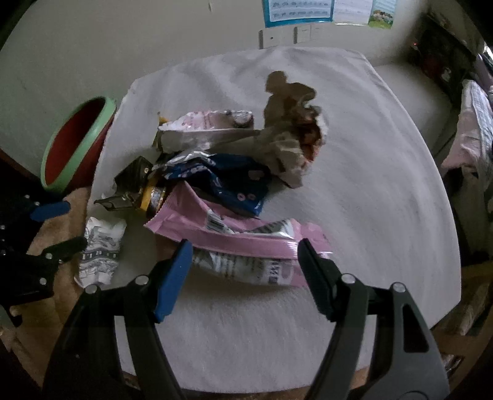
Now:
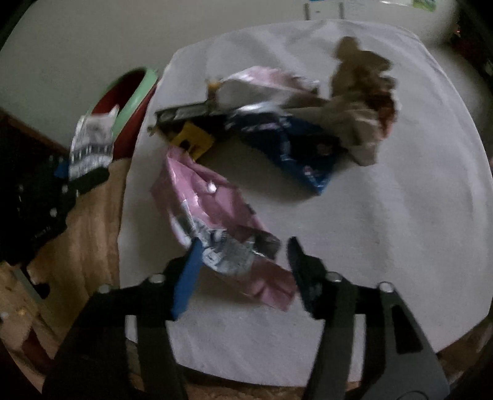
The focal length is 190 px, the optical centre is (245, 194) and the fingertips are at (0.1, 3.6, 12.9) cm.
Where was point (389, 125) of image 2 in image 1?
[316, 149]
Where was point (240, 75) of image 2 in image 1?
[176, 124]
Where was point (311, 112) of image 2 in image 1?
[244, 145]
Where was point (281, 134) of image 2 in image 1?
[211, 171]
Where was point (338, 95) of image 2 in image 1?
[269, 126]
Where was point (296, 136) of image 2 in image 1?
[227, 170]
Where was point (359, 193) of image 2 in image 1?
[294, 211]
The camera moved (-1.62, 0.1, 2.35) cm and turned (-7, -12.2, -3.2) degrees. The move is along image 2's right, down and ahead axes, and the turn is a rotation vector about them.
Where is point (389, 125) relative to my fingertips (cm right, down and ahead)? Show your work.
Same point in image 1: (316, 149)
Lens distortion: too large to triangulate
Depth by eye ≈ 10.9 cm
Right of the camera ≈ 11.3 cm
Down from the camera ≈ -5.4 cm
From the fingertips = (right, down, depth) - fingertips = (11.3, -5.4, 10.9) - (0.1, 3.6, 12.9) = (11.2, -9.0, -2.0) cm
Is that point where the fingertips would close? no
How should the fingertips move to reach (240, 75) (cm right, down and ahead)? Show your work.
Same point in image 1: (176, 124)
Lens distortion: too large to triangulate
Depth by eye ≈ 12.2 cm
Right of the camera ≈ -0.3 cm
Down from the camera ≈ -8.9 cm
From the fingertips = (right, down, depth) - fingertips = (-0.3, -8.9, 12.2) - (0.1, 3.6, 12.9) = (-0.4, -12.5, -0.7) cm
Is that point where the fingertips would close? no
